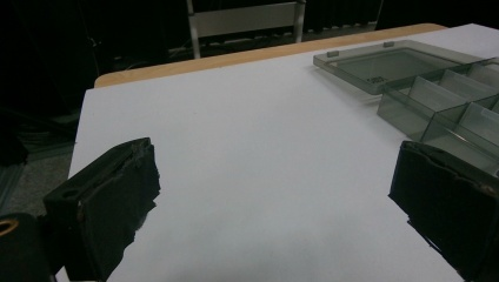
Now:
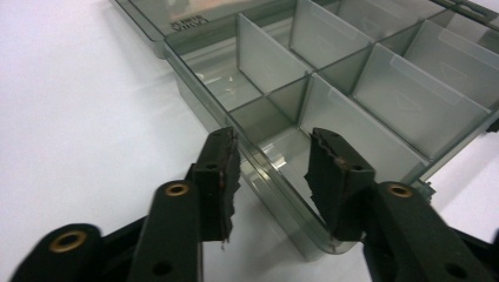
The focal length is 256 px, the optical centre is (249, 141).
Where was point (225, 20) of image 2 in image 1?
[409, 78]
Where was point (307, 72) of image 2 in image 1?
[467, 102]
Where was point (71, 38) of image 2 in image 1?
[300, 83]
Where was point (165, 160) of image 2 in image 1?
[381, 140]
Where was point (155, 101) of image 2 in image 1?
[363, 115]
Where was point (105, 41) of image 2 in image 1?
[320, 86]
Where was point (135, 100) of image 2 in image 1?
[352, 114]
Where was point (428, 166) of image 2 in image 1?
out of view
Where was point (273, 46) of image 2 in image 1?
[442, 91]
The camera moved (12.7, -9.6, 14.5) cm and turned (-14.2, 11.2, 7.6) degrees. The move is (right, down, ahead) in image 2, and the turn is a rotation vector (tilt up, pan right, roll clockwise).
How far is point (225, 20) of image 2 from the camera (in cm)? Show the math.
In image 1: (409, 78)
Lens distortion: small
Without the rotation = (409, 78) rotated by (14.2, -11.2, -7.6) degrees = (345, -3)
Parallax in x = 345 - 225 = 120 px
Pixels from centre = 345 - 249 = 96 px
Depth = (focal length × move right - pixels from centre × move ahead) / parallax = (256 × 12.7 - 96 × 14.5) / 120 = (3251.2 - 1392) / 120 = 1859.2 / 120 = 15.5 cm
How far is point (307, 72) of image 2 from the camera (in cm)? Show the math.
In image 1: (467, 102)
Lens distortion: small
Without the rotation = (467, 102) rotated by (14.2, -11.2, -7.6) degrees = (395, 18)
Parallax in x = 395 - 307 = 88 px
Pixels from centre = 395 - 249 = 146 px
Depth = (focal length × move right - pixels from centre × move ahead) / parallax = (256 × 12.7 - 146 × 14.5) / 88 = (3251.2 - 2117) / 88 = 1134.2 / 88 = 12.9 cm
